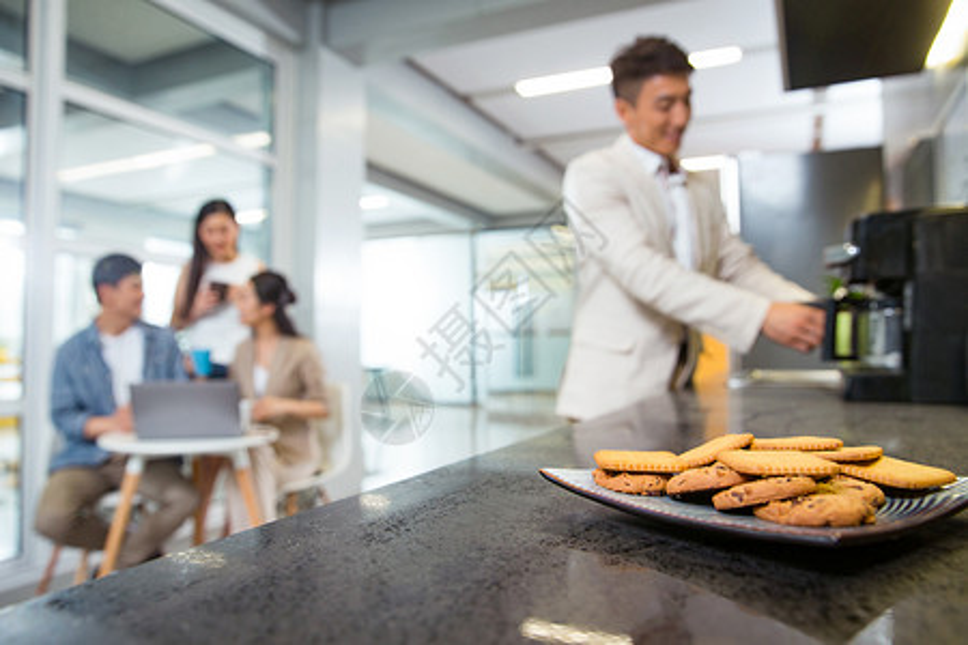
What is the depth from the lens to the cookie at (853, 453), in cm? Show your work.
Opposite edges: (814, 454), (884, 451)
Actual span parallel to the image plane ≈ 4.6 cm
Span in the image = √((884 - 814)² + (454 - 451)²) = 70 px
Focal length ≈ 660 px
Depth = focal length × actual span / span in the image = 660 × 4.6 / 70 = 43.4 cm
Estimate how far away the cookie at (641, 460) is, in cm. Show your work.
Opposite edges: (594, 460), (685, 463)
Actual span parallel to the image plane ≈ 6.0 cm
Span in the image = √((685 - 594)² + (463 - 460)²) = 91 px
Depth = focal length × actual span / span in the image = 660 × 6.0 / 91 = 43.5 cm
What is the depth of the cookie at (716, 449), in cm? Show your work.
Opposite edges: (685, 463), (751, 434)
Actual span parallel to the image plane ≈ 4.7 cm
Span in the image = √((751 - 685)² + (463 - 434)²) = 72 px
Depth = focal length × actual span / span in the image = 660 × 4.7 / 72 = 43.1 cm
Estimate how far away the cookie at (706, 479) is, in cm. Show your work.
Opposite edges: (666, 493), (743, 474)
Actual span parallel to the image plane ≈ 4.6 cm
Span in the image = √((743 - 666)² + (493 - 474)²) = 79 px
Depth = focal length × actual span / span in the image = 660 × 4.6 / 79 = 38.4 cm
